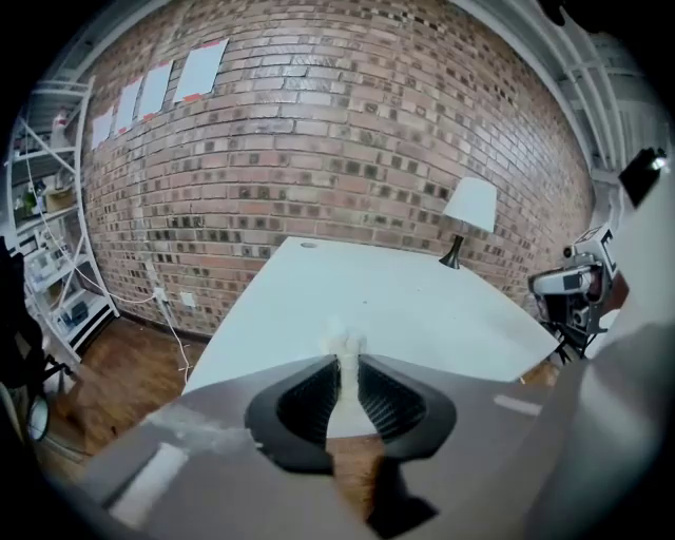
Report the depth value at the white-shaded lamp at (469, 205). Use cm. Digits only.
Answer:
44.8
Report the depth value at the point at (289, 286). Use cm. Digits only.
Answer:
30.4
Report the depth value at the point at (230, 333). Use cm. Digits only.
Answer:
18.2
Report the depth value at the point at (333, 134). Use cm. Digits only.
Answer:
45.4
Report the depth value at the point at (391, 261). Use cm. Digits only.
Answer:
53.1
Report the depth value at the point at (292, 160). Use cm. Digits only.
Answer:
48.3
